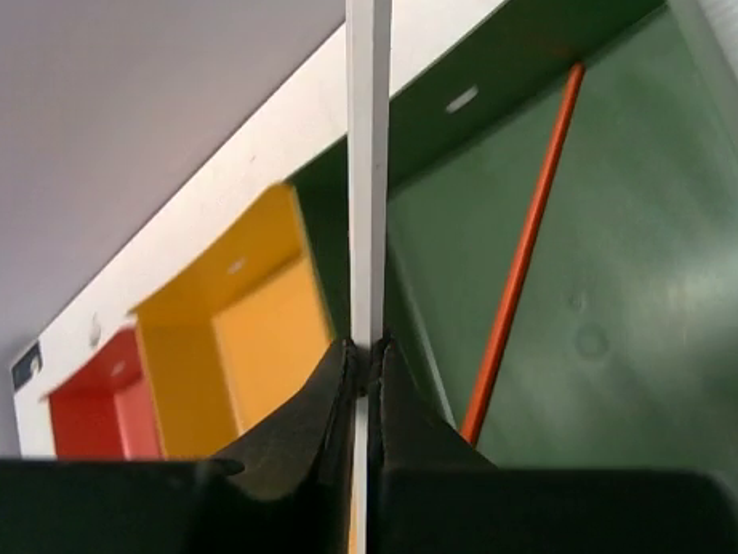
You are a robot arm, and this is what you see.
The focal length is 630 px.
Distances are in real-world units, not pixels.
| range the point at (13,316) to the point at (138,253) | 21 centimetres |
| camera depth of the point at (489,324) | 30 centimetres |
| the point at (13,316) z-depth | 67 centimetres |
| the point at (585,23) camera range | 24 centimetres |
